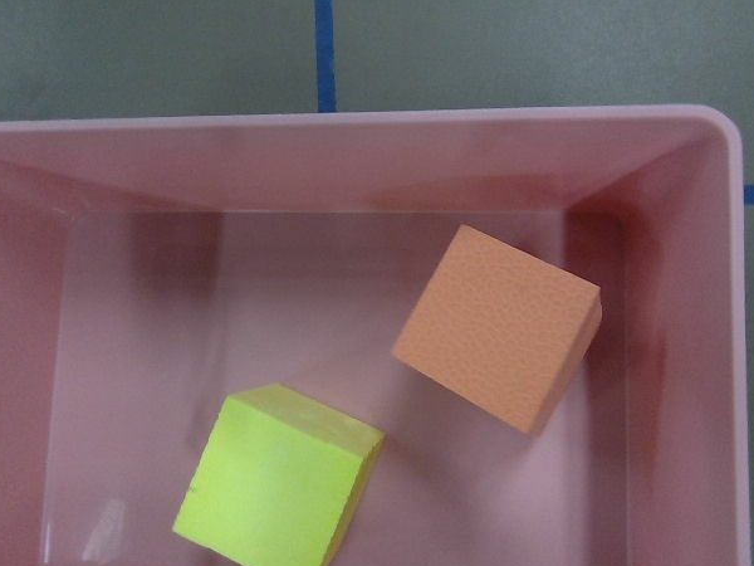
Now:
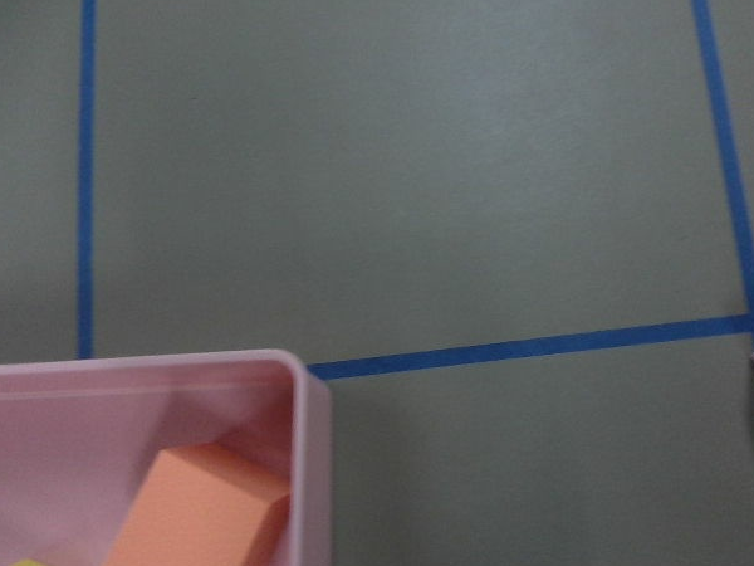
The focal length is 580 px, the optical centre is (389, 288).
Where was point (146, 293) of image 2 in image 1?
[412, 101]
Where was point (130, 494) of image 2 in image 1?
[393, 322]
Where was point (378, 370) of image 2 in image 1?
hidden
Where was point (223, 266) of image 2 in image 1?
[505, 73]
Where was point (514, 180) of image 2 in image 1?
out of view
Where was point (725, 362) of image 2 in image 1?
out of view
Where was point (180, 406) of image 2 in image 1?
[453, 228]
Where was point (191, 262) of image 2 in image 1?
[467, 67]
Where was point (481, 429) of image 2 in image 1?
out of view
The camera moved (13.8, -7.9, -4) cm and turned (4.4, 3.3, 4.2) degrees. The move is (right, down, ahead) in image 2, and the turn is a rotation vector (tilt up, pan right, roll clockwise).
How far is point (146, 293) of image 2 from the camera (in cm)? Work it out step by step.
In image 1: (412, 101)
Lens distortion: small
Corrected for the turn = (412, 101) rotated by (-4.4, -3.3, -4.2) degrees = (367, 149)
Disparity in x = 367 − 146 = 221 px
Pixels from centre = 367 − 389 = -22 px
Depth = (focal length × move right − pixels from centre × move ahead) ÷ disparity = (580 × 13.8 − (-22) × (-4)) ÷ 221 = (8004 − 88) ÷ 221 = 7916 ÷ 221 = 35.8 cm
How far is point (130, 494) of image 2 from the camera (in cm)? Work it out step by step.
In image 1: (393, 322)
Lens distortion: small
Corrected for the turn = (393, 322) rotated by (-4.4, -3.3, -4.2) degrees = (364, 368)
Disparity in x = 364 − 130 = 234 px
Pixels from centre = 364 − 389 = -25 px
Depth = (focal length × move right − pixels from centre × move ahead) ÷ disparity = (580 × 13.8 − (-25) × (-4)) ÷ 234 = (8004 − 100) ÷ 234 = 7904 ÷ 234 = 33.8 cm
